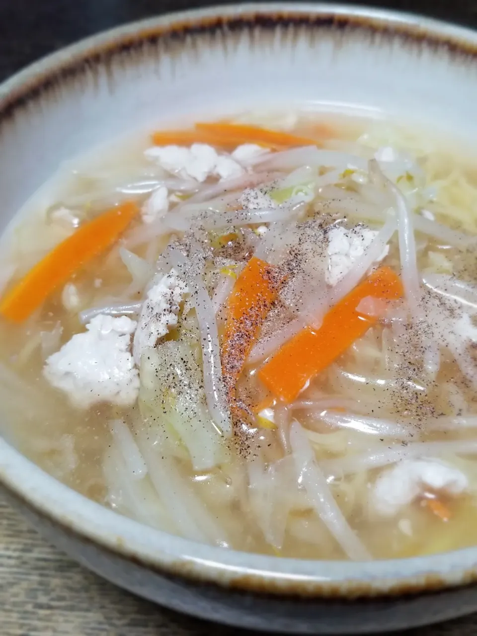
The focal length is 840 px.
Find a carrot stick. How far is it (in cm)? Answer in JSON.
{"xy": [327, 337], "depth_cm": 19.3}
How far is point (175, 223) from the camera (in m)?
0.23
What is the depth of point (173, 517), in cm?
17.4
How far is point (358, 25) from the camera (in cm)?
25.9
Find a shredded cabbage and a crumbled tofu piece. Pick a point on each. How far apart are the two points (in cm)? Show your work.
Shredded cabbage: at (180, 401), depth: about 18.4 cm
Crumbled tofu piece: at (195, 161), depth: about 24.5 cm
Offset in the image plane: about 6.4 cm
Depth offset = 24.5 - 18.4 = 6.1 cm
Straight-line distance = sqrt(offset in the image plane^2 + depth offset^2) = sqrt(6.4^2 + 6.1^2) = 8.8 cm
